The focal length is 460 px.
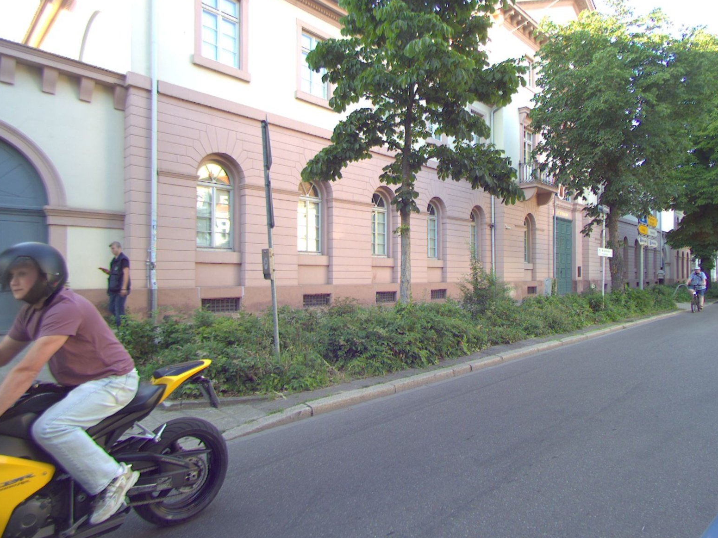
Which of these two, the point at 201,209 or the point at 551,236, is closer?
the point at 201,209

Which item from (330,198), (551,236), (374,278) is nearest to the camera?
(330,198)

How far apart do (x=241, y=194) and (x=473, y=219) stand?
1182cm

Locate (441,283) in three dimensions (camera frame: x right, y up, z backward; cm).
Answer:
(329, -55, -1817)

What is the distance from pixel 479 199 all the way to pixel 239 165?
38.5 ft

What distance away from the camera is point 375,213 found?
16.4m

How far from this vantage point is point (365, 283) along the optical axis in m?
15.3

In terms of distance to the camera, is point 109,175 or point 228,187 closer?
point 109,175

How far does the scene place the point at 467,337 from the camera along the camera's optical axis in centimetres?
825

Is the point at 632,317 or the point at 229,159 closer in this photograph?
the point at 229,159

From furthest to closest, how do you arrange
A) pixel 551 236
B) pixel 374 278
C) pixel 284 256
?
pixel 551 236
pixel 374 278
pixel 284 256

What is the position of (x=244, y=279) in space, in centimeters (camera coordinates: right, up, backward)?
(-305, -27, -1241)

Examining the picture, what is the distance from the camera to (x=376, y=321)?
27.1 feet

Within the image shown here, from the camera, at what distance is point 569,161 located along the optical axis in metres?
15.9

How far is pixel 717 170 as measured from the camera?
2509 cm

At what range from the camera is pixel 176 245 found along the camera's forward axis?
1117 centimetres

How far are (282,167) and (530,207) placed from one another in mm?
14306

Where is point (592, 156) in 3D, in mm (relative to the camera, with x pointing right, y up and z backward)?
(7678, 3582, -14771)

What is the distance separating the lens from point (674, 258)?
47.3 meters

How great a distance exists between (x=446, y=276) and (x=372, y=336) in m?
12.2

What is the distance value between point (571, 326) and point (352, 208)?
749 centimetres

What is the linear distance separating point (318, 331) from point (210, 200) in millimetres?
5740

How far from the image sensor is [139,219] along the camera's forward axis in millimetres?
10591
